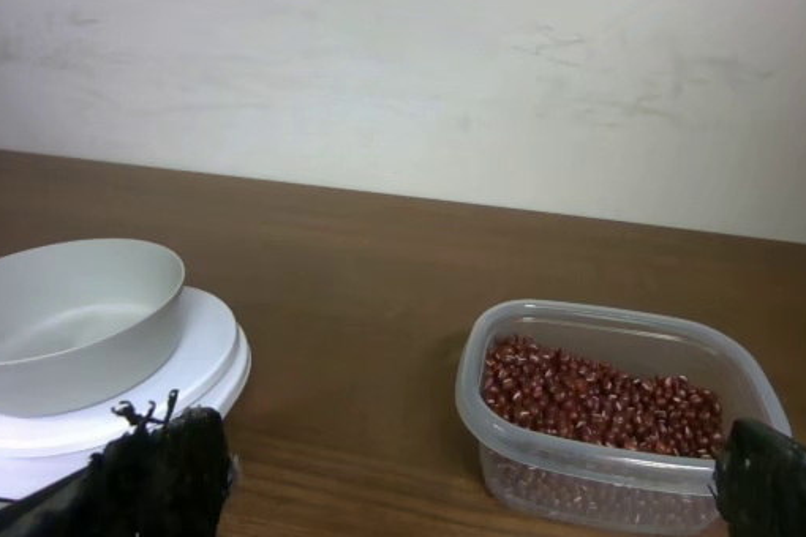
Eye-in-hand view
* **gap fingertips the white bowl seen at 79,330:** 13.0 inches
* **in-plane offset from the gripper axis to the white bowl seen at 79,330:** 9.8 inches to the left; 4.1 inches down
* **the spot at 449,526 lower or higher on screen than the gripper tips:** lower
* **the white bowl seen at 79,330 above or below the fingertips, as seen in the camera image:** above
